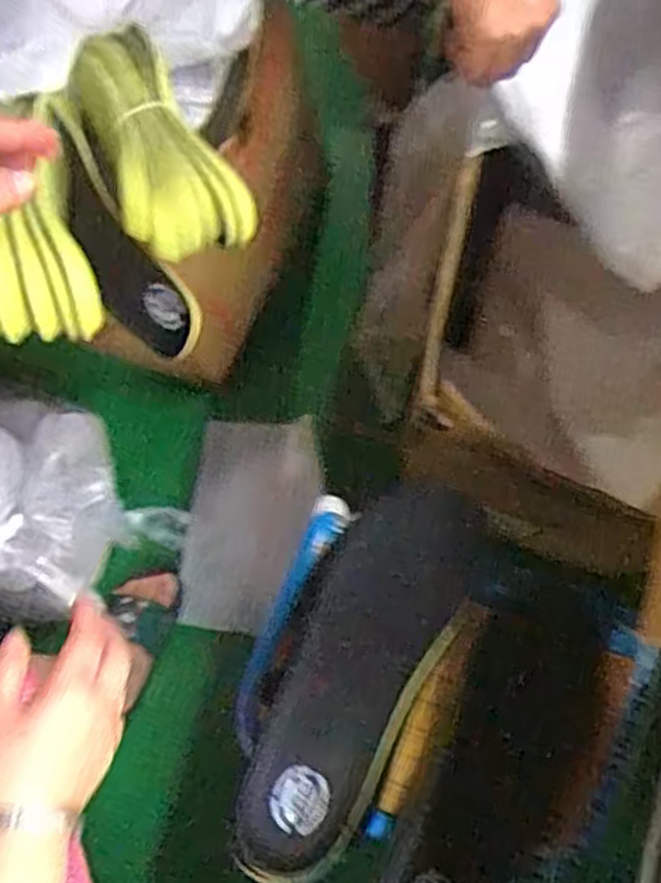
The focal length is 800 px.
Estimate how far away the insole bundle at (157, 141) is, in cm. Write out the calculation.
Endpoints: (89, 37), (230, 246)
Physical size ≈ 22.7 cm
Size in the image = √((230 − 89)² + (246 − 37)²) = 252 px
Depth = focal length × physical size / size in the image = 800 × 22.7 / 252 = 72.1 cm
